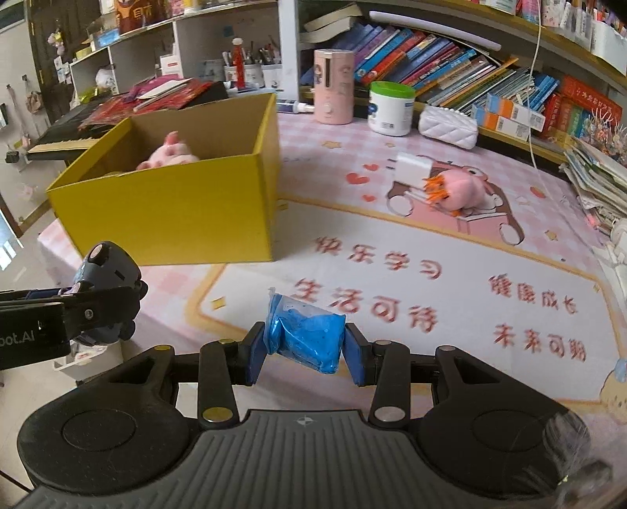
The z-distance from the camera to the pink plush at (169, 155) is 34.9 centimeters.
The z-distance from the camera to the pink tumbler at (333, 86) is 51.9 centimeters.
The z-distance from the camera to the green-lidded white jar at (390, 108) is 49.6 centimeters.
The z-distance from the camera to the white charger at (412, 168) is 37.9 centimeters.
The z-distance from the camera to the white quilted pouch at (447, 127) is 49.2 centimeters.
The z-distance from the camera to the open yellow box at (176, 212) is 24.8 centimeters.
